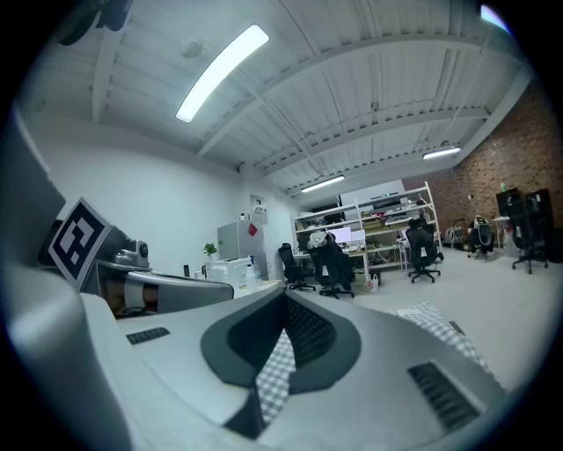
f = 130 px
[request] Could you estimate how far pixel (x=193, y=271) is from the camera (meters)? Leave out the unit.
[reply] 1.510
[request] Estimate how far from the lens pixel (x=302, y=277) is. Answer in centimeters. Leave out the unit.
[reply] 255.2
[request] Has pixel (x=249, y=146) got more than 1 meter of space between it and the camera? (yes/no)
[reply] yes
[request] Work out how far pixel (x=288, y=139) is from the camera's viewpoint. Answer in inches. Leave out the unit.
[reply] 82.7
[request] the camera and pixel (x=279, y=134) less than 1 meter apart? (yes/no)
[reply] no
